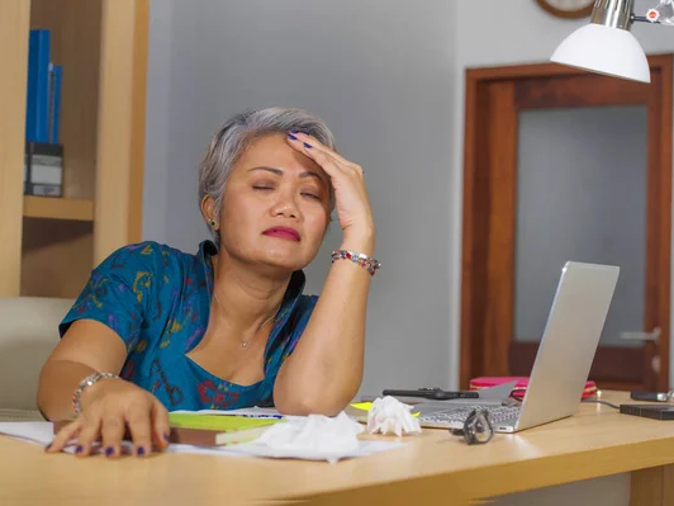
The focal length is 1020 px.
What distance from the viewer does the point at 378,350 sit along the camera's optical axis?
424cm

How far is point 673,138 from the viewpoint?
427cm

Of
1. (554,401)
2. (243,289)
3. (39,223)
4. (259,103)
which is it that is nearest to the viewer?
(554,401)

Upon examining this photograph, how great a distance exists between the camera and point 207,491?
808 mm

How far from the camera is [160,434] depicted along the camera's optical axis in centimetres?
101

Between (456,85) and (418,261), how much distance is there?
2.87 ft

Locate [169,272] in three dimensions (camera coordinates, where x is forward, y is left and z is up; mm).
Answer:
(1763, 290, -33)

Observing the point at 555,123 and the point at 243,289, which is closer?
the point at 243,289

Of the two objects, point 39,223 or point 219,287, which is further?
point 39,223

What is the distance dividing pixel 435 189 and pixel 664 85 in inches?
41.7

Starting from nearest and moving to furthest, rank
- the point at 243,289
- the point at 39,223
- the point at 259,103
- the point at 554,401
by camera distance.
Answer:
the point at 554,401, the point at 243,289, the point at 39,223, the point at 259,103

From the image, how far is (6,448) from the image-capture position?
3.35 ft

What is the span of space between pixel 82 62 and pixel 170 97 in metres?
1.73

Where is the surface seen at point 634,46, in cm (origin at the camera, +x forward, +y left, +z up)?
(188, -55, 38)

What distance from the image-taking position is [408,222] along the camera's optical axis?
4355mm

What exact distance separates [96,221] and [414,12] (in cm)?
227

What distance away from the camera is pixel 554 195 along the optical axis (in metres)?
4.57

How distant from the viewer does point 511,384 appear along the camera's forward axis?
1.95 m

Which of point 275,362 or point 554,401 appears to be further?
point 275,362

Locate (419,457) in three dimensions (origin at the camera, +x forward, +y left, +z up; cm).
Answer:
(105, -9, -21)

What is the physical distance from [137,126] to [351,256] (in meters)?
1.19

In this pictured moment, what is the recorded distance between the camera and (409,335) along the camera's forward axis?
173 inches

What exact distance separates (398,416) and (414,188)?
10.5ft
